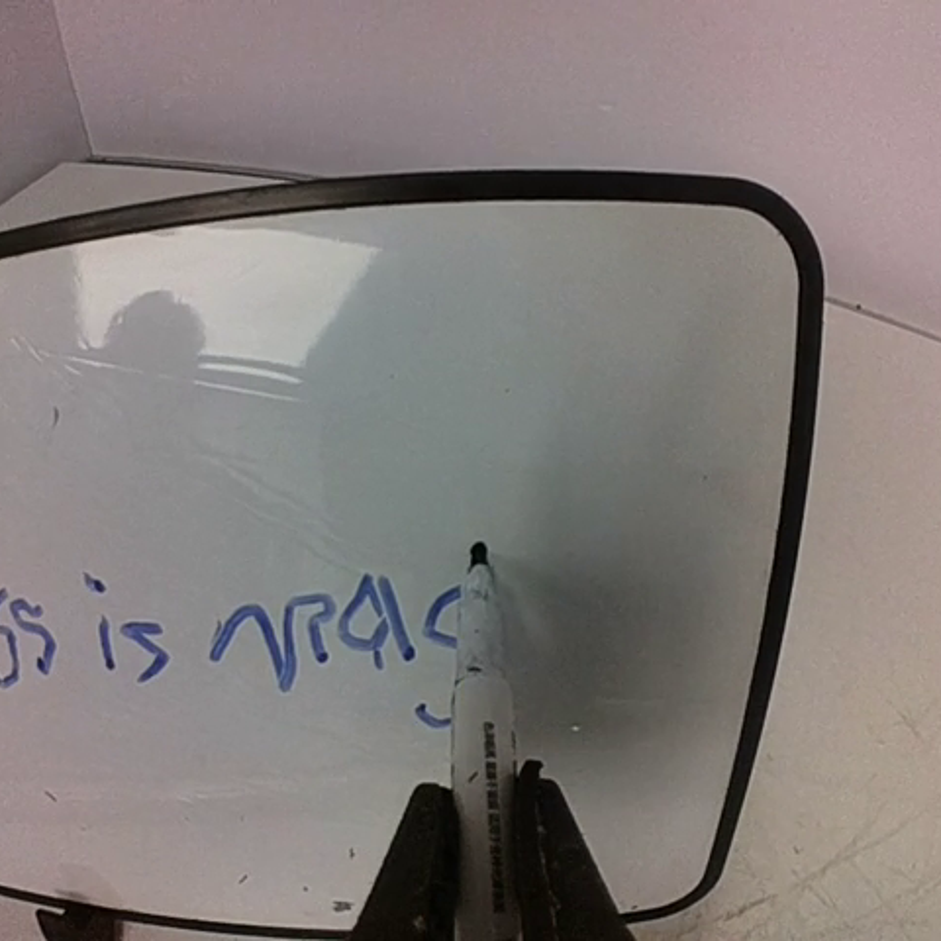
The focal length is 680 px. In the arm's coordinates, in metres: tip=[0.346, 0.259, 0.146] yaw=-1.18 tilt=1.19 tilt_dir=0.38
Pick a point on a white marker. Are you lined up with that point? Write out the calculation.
White marker: at (481, 687)
Where the gripper would land if lowered straight down: (496, 812)
Error right in the picture ~ -0.002 m
Error up in the picture ~ 0.019 m
Picture right, in the arm's axes = (cos(yaw), sin(yaw)) = (cos(-1.18), sin(-1.18)) = (0.381, -0.925)
Picture up, in the arm's axes = (-sin(yaw), cos(yaw)) = (0.925, 0.381)
Move = error right * picture right + error up * picture up = -0.002 * (0.381, -0.925) + 0.019 * (0.925, 0.381) = (0.017, 0.009) m
Goal = tip + move = (0.346, 0.259) + (0.017, 0.009) = (0.363, 0.268) m
Length of the move = sqrt(0.017**2 + 0.009**2) = 0.019 m
Lined up (within 0.02 m)? 0.019 < 0.02, so yes
